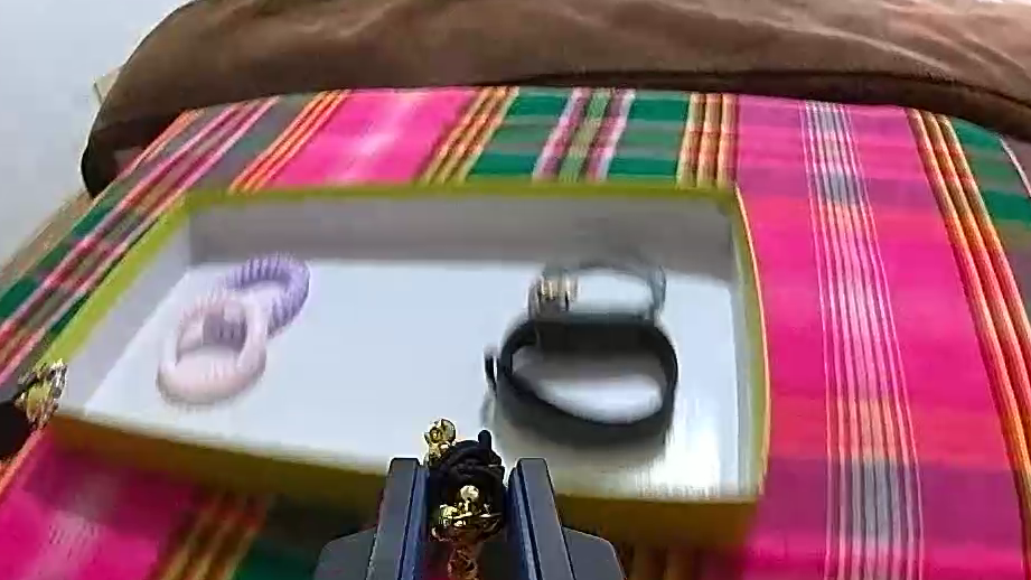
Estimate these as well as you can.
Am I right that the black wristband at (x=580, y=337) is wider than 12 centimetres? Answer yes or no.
no
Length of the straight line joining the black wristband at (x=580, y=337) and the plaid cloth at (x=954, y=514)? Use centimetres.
14.9 centimetres
